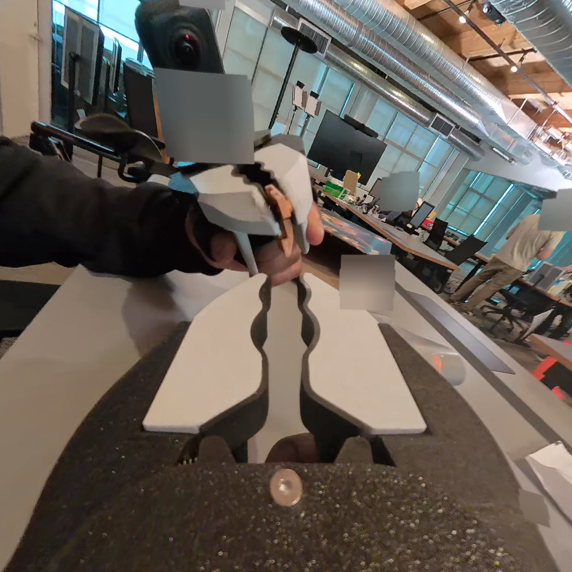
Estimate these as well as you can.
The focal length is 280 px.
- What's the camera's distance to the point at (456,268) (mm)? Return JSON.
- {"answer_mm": 2604}
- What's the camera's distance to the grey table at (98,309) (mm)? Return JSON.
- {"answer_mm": 240}
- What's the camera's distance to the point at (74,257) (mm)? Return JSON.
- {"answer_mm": 290}
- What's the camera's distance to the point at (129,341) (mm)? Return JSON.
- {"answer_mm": 223}
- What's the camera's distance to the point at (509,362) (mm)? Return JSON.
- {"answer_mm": 536}
